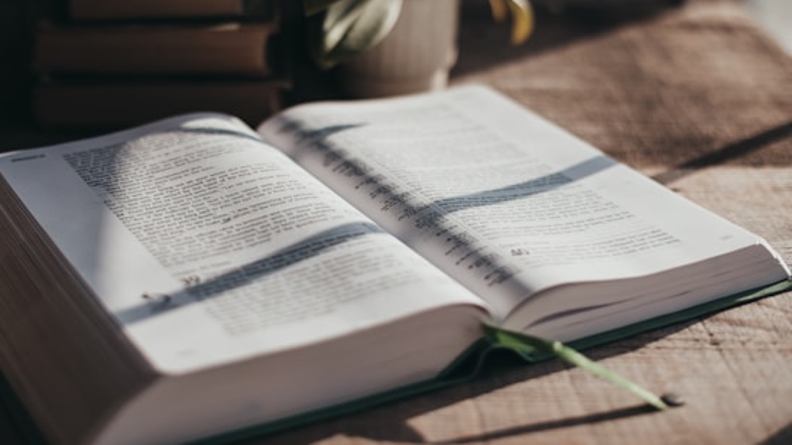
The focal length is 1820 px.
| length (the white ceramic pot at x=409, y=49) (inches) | 4 |
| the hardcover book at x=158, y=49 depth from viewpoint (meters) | 1.21 |
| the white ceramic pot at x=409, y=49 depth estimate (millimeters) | 1258 |
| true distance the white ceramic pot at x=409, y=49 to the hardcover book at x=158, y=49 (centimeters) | 18 |
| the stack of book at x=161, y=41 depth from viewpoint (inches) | 48 |
